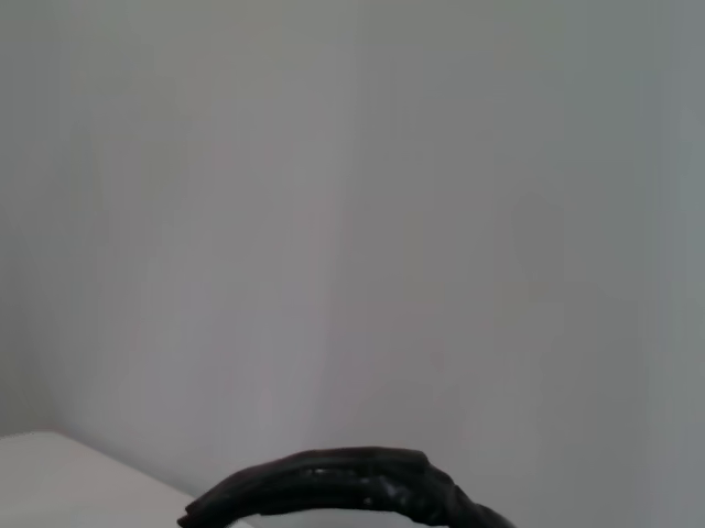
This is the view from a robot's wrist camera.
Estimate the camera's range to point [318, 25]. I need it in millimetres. 578 millimetres
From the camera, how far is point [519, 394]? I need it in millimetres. 462 millimetres
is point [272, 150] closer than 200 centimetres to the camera Yes
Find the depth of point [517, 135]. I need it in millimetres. 462 millimetres
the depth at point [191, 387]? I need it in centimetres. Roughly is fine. 69 centimetres
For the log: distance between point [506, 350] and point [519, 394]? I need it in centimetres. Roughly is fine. 3 centimetres
